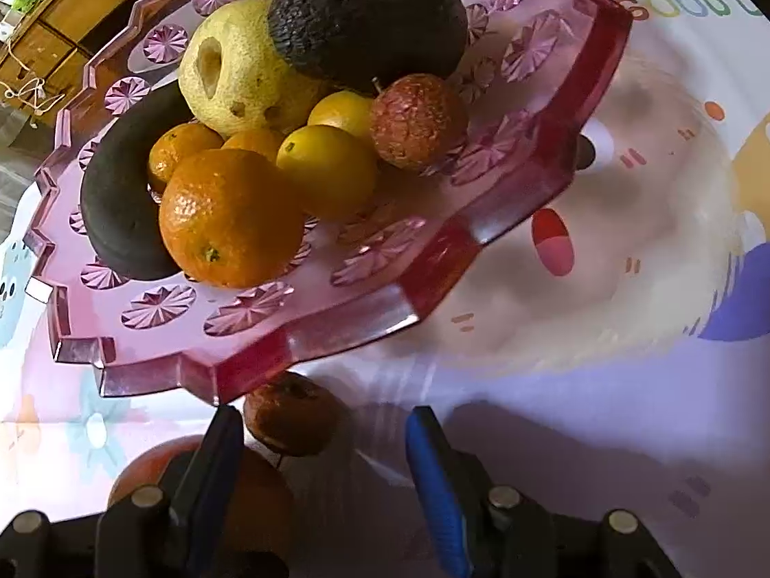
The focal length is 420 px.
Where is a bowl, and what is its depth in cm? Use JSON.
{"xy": [545, 29], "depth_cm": 9.4}
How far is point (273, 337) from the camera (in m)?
0.089
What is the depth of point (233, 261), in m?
0.115
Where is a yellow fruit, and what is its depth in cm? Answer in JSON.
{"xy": [327, 166], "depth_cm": 12.7}
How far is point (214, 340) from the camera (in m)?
0.107
